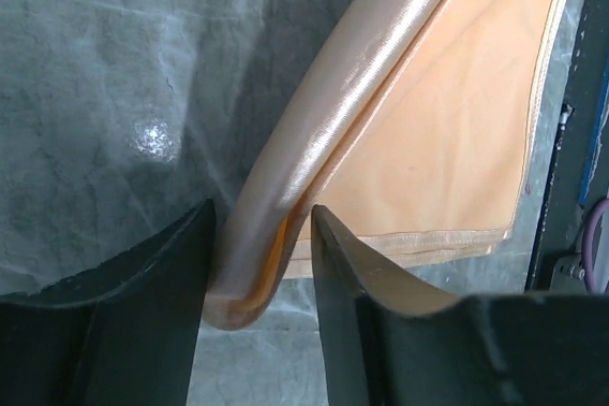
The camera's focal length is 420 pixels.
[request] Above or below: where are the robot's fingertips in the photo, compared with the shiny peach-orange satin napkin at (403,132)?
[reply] The robot's fingertips appear below the shiny peach-orange satin napkin at (403,132) in the photo.
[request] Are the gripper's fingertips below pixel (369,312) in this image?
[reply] No.
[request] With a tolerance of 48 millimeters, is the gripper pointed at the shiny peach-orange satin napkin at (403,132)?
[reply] no
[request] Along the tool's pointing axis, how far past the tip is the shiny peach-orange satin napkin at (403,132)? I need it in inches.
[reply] I'd say 2.5 inches.
